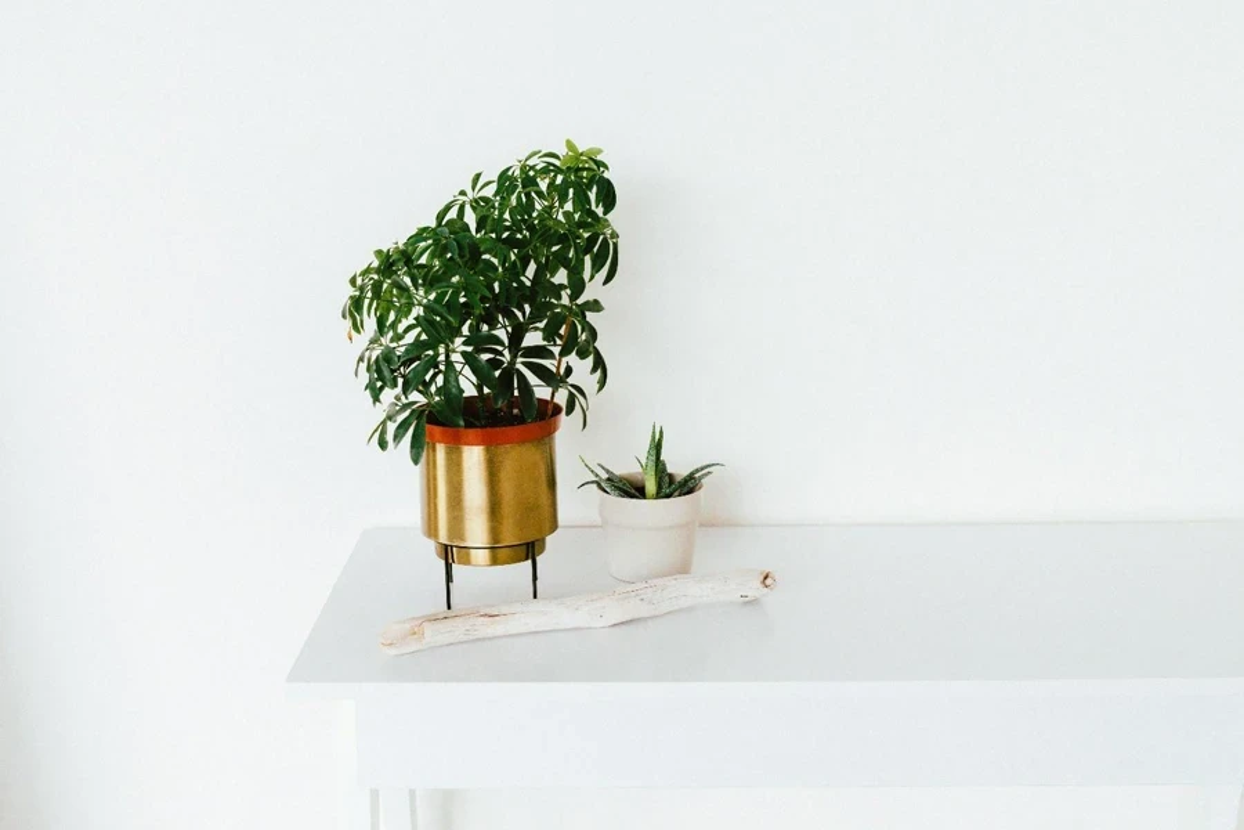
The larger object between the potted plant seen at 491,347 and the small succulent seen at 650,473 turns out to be the potted plant.
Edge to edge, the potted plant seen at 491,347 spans 0.3 m.
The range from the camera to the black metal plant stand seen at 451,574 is 1.8 m.
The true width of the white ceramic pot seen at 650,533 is 0.1 m.
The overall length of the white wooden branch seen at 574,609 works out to 0.4 m.
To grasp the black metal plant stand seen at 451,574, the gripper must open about 0.1 m.
